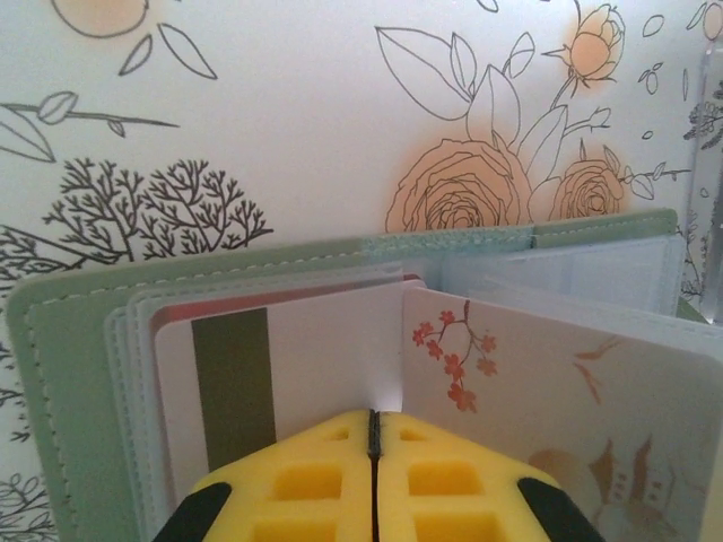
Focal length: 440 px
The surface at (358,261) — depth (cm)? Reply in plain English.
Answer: The depth is 8.9 centimeters.
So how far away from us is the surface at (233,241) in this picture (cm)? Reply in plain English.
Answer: I'd estimate 8.1 centimeters.
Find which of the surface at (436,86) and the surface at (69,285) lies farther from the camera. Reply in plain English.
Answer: Looks like the surface at (436,86).
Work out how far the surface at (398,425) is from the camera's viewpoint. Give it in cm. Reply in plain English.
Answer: Approximately 8.2 centimeters.
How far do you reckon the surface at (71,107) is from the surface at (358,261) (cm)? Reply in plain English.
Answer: They're about 5.4 centimeters apart.
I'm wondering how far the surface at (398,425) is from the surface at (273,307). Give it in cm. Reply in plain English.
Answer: roughly 3.2 centimeters
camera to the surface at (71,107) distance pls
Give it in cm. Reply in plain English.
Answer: About 6.6 centimeters from the camera.
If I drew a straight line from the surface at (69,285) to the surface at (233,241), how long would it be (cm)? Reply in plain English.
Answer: Best guess: 2.7 centimeters.
